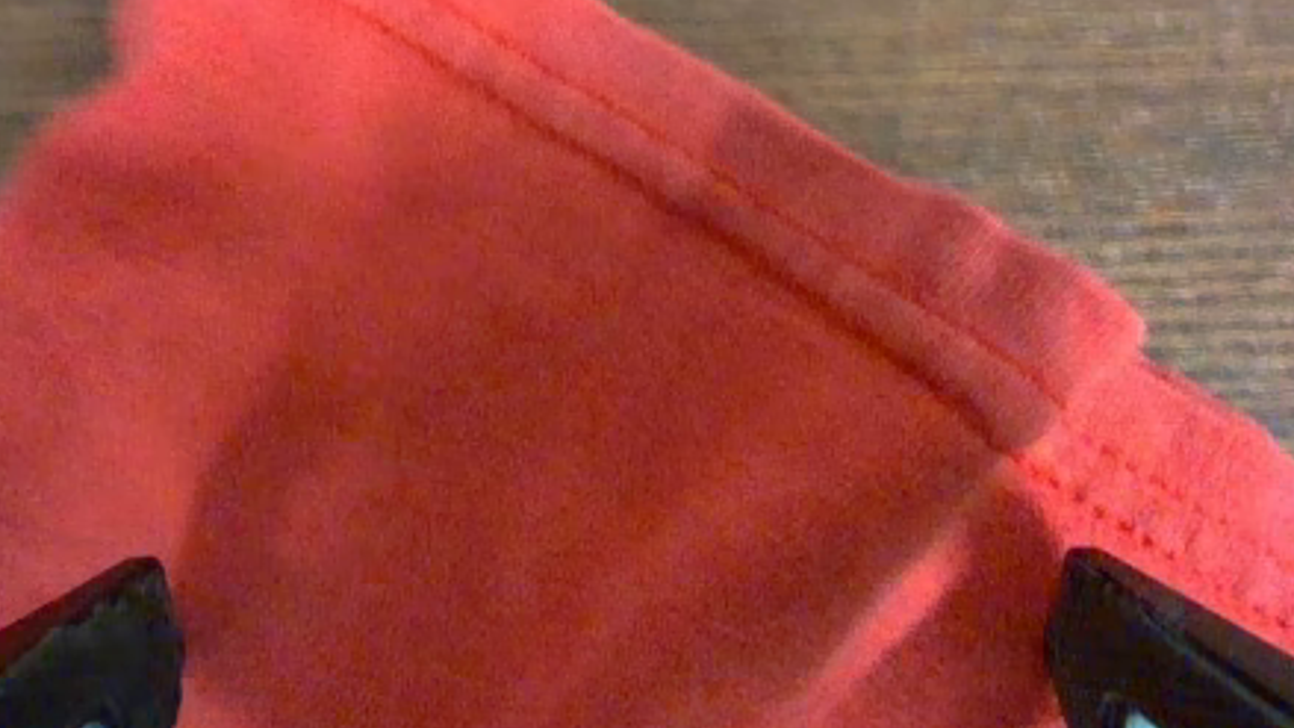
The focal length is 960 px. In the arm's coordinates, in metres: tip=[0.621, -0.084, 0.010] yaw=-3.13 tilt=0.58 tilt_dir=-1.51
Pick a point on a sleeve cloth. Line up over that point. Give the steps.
Sleeve cloth: at (505, 414)
Where the gripper would land: (617, 586)
Gap right in the image ~ -0.013 m
Gap up in the image ~ 0.018 m
Image right, in the arm's axes = (cos(yaw), sin(yaw)) = (cos(-3.13), sin(-3.13)) = (-1.000, -0.012)
Image up, in the arm's axes = (-sin(yaw), cos(yaw)) = (0.012, -1.000)
Move = gap right * image right + gap up * image up = -0.013 * (-1.000, -0.012) + 0.018 * (0.012, -1.000) = (0.013, -0.018) m
Goal = tip + move = (0.621, -0.084) + (0.013, -0.018) = (0.634, -0.102) m
Length of the move = sqrt(0.013**2 + (-0.018)**2) = 0.022 m
Lined up before the move (within 0.02 m)? 0.022 >= 0.02, so no
